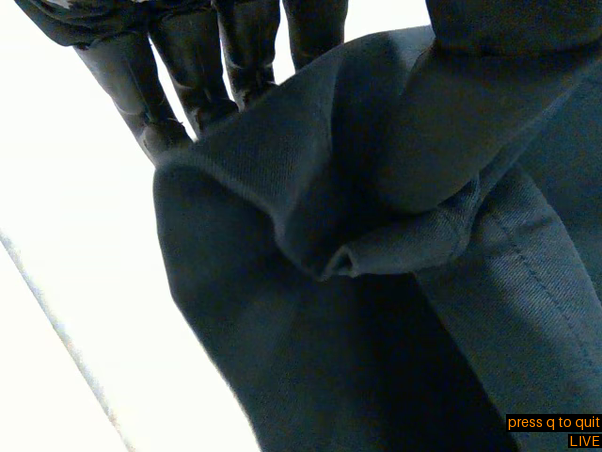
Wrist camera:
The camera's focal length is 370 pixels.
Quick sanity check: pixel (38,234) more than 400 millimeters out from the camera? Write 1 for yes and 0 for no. 1
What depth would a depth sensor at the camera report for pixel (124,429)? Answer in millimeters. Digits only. 621
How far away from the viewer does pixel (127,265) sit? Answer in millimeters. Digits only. 656
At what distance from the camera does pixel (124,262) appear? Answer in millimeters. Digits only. 656
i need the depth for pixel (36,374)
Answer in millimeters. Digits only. 621
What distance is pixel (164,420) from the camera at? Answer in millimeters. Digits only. 622
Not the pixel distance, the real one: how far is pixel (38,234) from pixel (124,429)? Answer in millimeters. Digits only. 377
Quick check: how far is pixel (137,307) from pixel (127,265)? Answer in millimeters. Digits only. 77
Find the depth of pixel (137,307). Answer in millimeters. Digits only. 648
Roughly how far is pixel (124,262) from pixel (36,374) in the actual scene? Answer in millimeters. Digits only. 234
